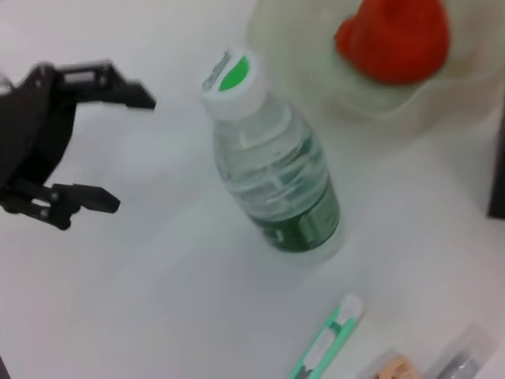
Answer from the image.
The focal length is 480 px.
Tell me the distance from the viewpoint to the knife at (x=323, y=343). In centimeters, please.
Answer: about 30.8 cm
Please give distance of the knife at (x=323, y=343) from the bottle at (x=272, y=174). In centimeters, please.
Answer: about 12.9 cm
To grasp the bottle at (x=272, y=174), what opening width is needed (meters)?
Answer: about 0.056 m
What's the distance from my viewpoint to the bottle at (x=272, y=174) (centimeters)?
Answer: about 24.4 cm
